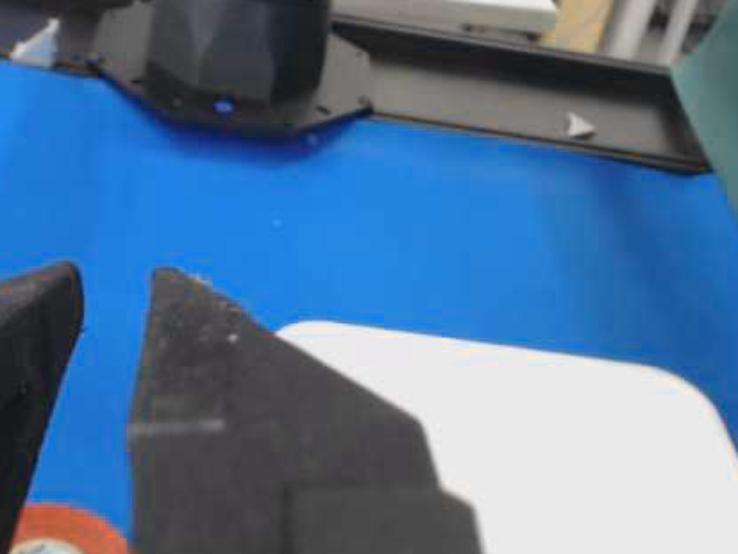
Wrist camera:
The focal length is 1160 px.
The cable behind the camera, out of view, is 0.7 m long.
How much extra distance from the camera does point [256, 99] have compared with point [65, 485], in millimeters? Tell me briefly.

Roughly 272 mm.

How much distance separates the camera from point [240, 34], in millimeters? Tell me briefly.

About 732 mm from the camera.

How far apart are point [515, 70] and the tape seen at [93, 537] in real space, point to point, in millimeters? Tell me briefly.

Looks like 605 mm.

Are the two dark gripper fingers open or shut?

Open

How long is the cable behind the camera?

The cable is 0.7 m long.

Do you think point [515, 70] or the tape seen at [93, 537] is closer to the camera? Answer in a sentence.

The tape seen at [93, 537] is closer to the camera.

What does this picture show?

A robot gripper's dark fingers are held over a bright blue surface with a white rounded-corner object, part of an orange round item, and a black base mounted near the far edge.

